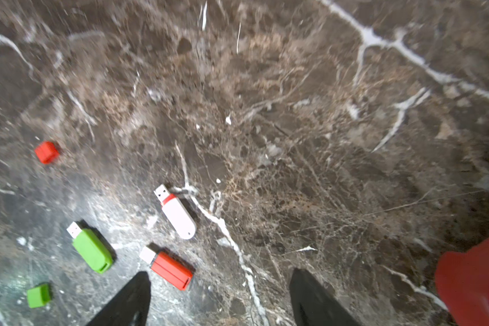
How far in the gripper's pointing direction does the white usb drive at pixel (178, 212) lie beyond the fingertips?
8.5cm
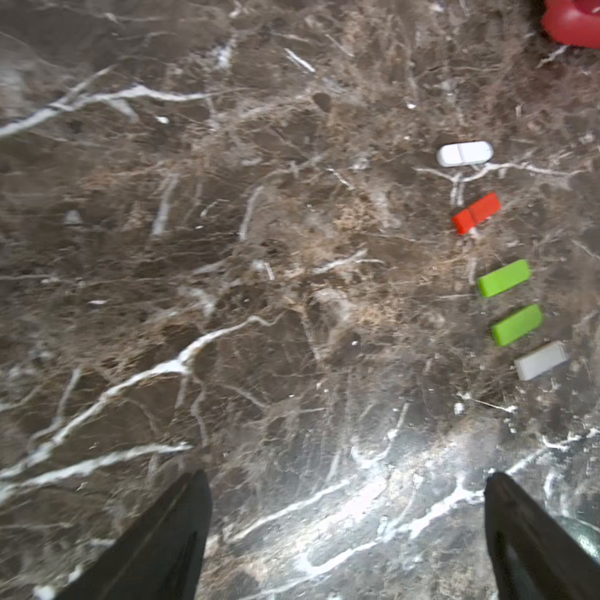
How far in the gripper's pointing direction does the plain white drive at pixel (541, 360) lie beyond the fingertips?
19.2cm
